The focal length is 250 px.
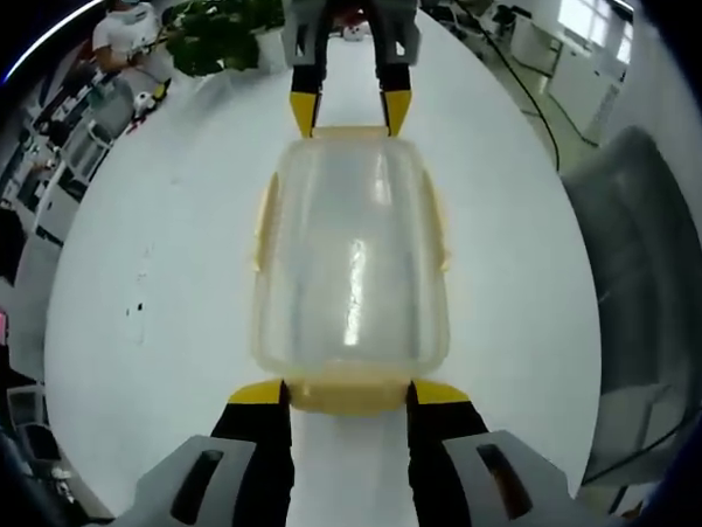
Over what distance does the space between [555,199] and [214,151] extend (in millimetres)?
521

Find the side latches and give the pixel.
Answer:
(265, 223)

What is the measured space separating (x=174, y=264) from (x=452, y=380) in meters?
0.339

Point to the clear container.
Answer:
[352,264]

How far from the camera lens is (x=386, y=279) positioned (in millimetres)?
196

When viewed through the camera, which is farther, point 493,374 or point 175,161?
point 175,161

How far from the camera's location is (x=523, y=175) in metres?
0.262

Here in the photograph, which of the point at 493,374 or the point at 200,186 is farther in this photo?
the point at 200,186

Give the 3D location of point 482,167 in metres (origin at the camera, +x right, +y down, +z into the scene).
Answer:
(0.170, -0.123, 0.270)

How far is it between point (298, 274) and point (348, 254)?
0.045m

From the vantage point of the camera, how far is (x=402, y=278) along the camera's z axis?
196 mm

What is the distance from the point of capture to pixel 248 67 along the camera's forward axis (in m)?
0.393

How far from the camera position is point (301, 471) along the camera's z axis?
16.5cm

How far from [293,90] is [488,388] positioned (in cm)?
30.0

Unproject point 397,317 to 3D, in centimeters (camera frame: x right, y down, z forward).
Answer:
(3.5, 4.1, 18.3)

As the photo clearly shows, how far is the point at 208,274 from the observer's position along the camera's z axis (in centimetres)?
24.9

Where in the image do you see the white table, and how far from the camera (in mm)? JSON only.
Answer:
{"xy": [518, 288], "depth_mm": 211}

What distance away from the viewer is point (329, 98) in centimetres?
35.1

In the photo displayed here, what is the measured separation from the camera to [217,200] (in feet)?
0.946

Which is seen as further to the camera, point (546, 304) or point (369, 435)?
point (546, 304)
